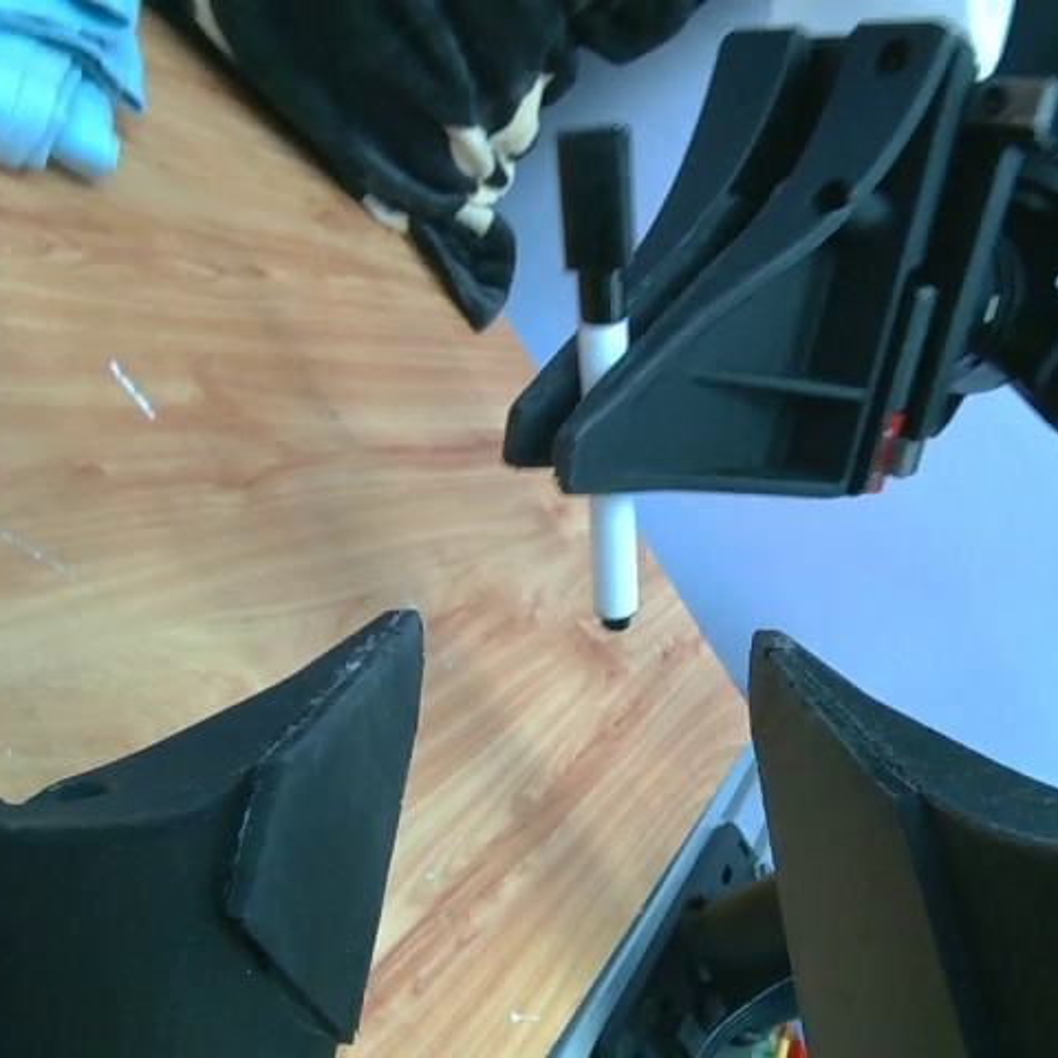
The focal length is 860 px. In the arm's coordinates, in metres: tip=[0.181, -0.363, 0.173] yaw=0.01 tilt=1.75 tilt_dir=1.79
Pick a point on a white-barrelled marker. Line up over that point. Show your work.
White-barrelled marker: at (598, 199)
Spot straight below the gripper: (81, 963)
Error right in the picture ≈ -0.048 m (as if seen from straight overhead; perspective puts the point's pixel right of the landing spot)
Error up in the picture ≈ 0.041 m
Picture right, in the arm's axes = (cos(yaw), sin(yaw)) = (cos(0.01), sin(0.01)) = (1.000, 0.010)
Picture up, in the arm's axes = (-sin(yaw), cos(yaw)) = (-0.010, 1.000)
Move = error right × picture right + error up × picture up = -0.048 × (1.000, 0.010) + 0.041 × (-0.010, 1.000) = (-0.048, 0.041) m
Goal = tip + move = (0.181, -0.363) + (-0.048, 0.041) = (0.133, -0.322) m
Distance to move = √((-0.048)² + 0.041²) = 0.063 m
Lined up to begin with (within 0.02 m)? 0.063 ≥ 0.02, so no
